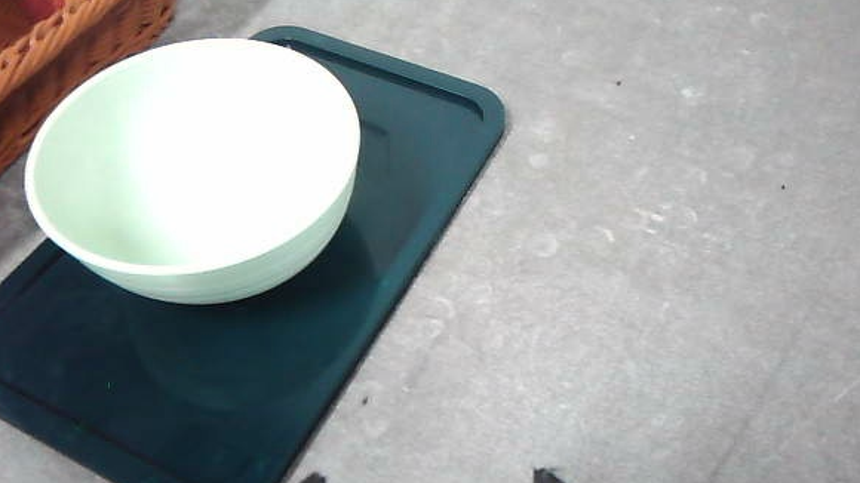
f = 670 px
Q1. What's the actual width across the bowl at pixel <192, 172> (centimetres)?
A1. That'd be about 12.3 cm.

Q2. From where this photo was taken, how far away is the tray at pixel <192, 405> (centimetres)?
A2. 27.8 cm, roughly.

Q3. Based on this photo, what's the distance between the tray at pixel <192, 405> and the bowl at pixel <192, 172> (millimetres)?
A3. I'd say 114 mm.

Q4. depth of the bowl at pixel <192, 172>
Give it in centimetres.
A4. 31.8 cm, roughly.

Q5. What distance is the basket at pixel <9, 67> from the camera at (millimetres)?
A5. Maybe 306 mm.

